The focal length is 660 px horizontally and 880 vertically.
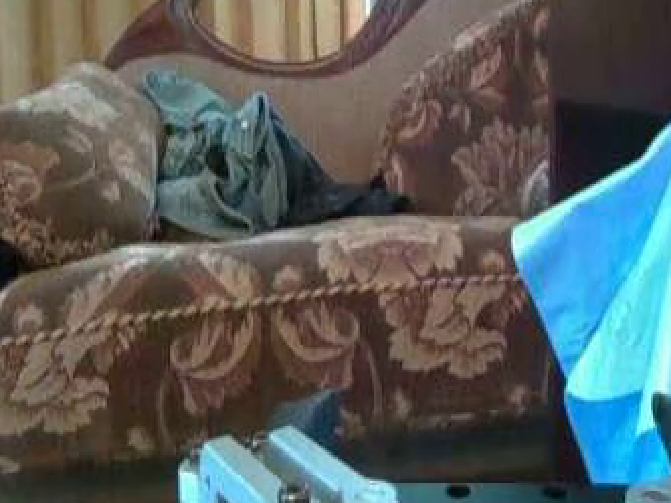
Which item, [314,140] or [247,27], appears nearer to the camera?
[314,140]

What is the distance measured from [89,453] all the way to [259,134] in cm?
67.8

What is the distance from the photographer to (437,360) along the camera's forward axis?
1027 mm

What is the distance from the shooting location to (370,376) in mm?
1036

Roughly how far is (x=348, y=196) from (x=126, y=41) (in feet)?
2.613

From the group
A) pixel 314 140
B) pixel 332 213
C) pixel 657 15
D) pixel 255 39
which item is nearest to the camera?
pixel 657 15

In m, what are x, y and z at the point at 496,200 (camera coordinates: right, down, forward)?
(0.387, -0.090, 1.547)

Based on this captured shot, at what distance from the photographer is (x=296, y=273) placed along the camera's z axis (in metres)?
1.070

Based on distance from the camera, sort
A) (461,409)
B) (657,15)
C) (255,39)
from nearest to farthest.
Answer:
(657,15)
(461,409)
(255,39)

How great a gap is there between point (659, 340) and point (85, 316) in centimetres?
93.5

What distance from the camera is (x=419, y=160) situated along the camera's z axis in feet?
5.276

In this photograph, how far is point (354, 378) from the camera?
3.401 ft

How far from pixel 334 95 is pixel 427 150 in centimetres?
40.2

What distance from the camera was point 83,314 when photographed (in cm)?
108.0

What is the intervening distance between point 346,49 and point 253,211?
1.917 ft

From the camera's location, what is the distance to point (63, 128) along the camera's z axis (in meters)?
1.272

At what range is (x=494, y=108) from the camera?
1.613 m

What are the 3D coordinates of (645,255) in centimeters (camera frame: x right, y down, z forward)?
(16.8, 0.2, 33.6)

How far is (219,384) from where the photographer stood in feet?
3.472

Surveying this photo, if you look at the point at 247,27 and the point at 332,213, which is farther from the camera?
the point at 247,27

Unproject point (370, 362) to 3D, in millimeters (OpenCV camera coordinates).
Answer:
(58, 128, 1036)

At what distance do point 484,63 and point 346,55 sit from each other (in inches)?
17.84

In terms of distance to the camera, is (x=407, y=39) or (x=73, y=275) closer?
(x=73, y=275)
